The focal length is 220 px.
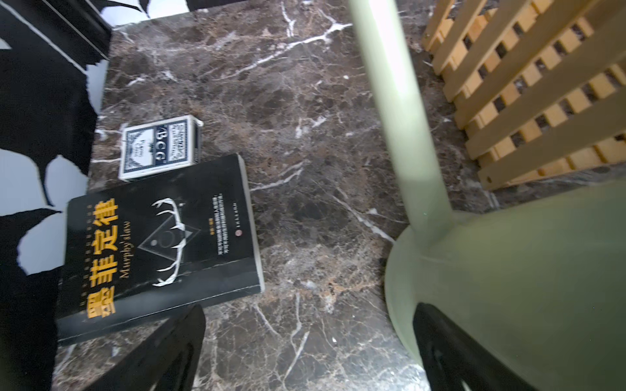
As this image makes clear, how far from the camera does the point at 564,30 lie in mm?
148

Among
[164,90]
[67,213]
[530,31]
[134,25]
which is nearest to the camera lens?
[530,31]

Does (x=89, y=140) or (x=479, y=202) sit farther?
(x=89, y=140)

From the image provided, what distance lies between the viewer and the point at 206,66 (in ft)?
1.058

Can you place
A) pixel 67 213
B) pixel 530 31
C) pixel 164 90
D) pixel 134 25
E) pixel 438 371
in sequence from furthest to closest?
pixel 134 25
pixel 164 90
pixel 67 213
pixel 530 31
pixel 438 371

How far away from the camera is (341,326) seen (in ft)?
0.700

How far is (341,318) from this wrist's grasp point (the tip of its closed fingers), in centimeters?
14.2

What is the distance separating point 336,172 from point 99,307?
0.922 feet

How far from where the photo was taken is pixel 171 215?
24.5 cm

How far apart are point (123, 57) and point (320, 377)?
487 millimetres

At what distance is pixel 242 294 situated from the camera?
0.713 feet

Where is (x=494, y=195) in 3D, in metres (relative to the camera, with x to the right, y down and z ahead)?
(0.202, 0.006, 0.236)

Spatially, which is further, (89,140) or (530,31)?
(89,140)

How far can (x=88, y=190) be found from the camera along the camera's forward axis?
0.933ft

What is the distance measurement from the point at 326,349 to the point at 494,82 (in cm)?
28.3

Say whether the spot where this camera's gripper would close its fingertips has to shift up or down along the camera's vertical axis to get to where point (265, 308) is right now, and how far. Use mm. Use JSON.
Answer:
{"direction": "down", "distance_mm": 63}

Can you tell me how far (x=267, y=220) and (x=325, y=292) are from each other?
0.313 feet

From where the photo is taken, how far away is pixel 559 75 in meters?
0.153

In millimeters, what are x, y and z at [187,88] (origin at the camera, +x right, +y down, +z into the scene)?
(-172, -136, 314)

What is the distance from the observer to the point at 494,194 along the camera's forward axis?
0.776 ft

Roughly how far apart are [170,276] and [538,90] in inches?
14.10

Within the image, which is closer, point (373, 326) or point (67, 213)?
point (373, 326)

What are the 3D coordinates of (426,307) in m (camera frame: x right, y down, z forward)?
(0.050, 0.046, 0.091)

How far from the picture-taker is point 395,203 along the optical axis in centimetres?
24.3

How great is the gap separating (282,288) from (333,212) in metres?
0.092

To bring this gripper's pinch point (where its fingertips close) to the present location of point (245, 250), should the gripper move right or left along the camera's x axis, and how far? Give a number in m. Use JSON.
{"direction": "left", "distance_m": 0.063}

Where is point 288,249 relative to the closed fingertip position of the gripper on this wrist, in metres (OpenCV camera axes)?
(-0.021, 0.010, 0.143)
